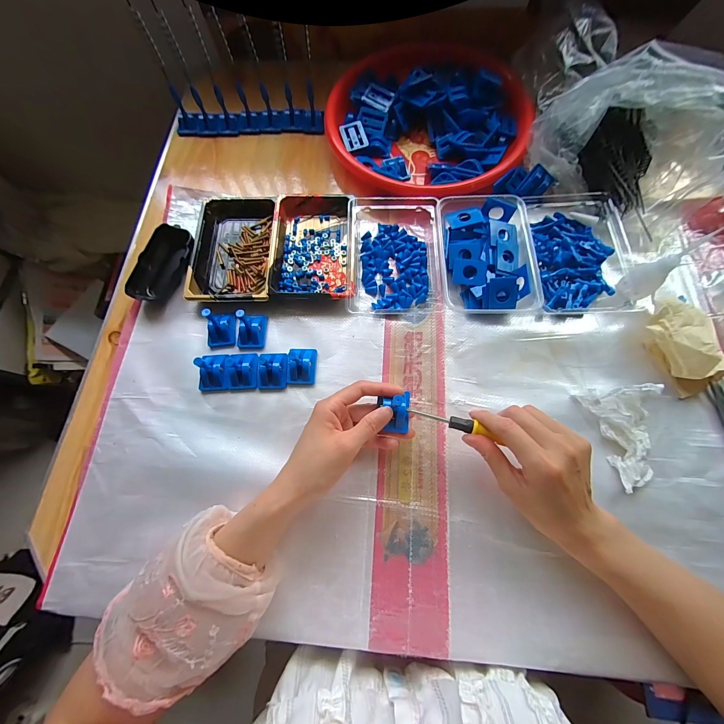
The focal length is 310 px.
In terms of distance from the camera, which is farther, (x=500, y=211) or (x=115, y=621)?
(x=500, y=211)

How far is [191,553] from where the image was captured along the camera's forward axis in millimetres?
253

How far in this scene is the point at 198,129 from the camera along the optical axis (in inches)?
20.07

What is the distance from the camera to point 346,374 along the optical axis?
36.8cm

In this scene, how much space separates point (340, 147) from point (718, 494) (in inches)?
24.40

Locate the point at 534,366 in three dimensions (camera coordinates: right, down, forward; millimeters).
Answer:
(208, 6, 369)

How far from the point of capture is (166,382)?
0.37 meters

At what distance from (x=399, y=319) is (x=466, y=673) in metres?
0.37

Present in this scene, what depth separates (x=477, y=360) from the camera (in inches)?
14.63

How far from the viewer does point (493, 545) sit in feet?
1.02

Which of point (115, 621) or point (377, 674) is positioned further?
point (377, 674)

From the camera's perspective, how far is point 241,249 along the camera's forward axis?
42.5 centimetres

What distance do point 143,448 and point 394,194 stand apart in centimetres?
45.8

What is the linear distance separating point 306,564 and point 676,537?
0.38 metres

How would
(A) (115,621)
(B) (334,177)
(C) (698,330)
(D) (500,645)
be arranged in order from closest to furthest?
(A) (115,621) < (D) (500,645) < (C) (698,330) < (B) (334,177)

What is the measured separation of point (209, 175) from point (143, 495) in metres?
0.46

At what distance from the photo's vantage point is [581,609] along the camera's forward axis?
0.29 m

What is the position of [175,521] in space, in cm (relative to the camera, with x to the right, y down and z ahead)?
(-19.9, 17.0, 32.5)

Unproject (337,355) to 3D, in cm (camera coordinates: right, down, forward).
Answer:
(-3.1, -0.8, 37.8)

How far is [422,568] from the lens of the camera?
304 millimetres

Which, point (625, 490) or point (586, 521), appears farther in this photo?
point (625, 490)

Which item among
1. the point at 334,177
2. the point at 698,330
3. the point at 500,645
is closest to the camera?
the point at 500,645

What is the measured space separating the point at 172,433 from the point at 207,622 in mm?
193
